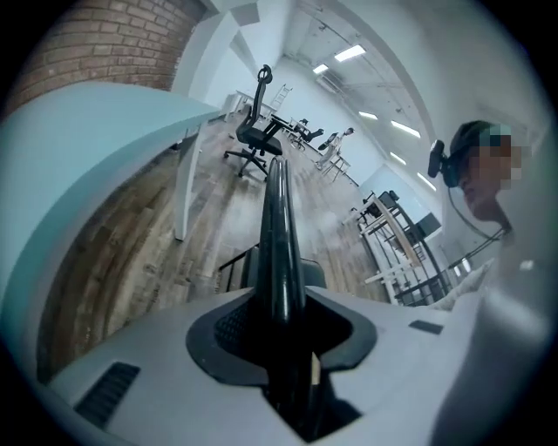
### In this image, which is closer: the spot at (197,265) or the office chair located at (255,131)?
The spot at (197,265) is nearer the lens.

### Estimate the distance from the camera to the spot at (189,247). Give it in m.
I'd estimate 0.74 m.

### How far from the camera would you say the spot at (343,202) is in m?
The depth is 3.42 m.

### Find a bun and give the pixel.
No bun in view, so I can't say.

